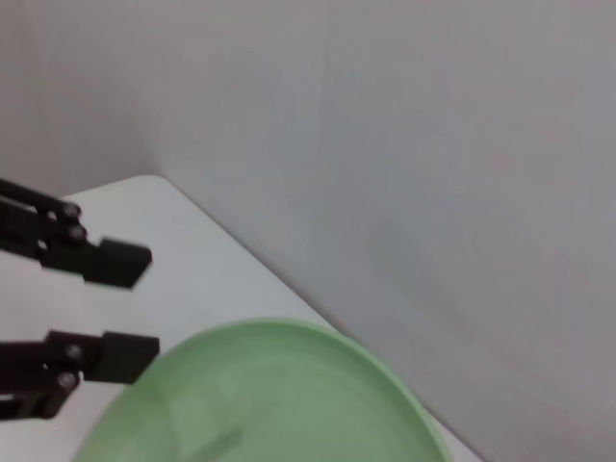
### From where the camera is, is the point at [243, 316] the more distant one compared to the point at [413, 320]? Write 1 for yes and 0 for no.
1

### How far back from the lens is the point at [197, 296] in metres?
0.557 metres

### Give an estimate of the distance between the point at [243, 316] and the point at [521, 391]. Use metres.
0.255 metres

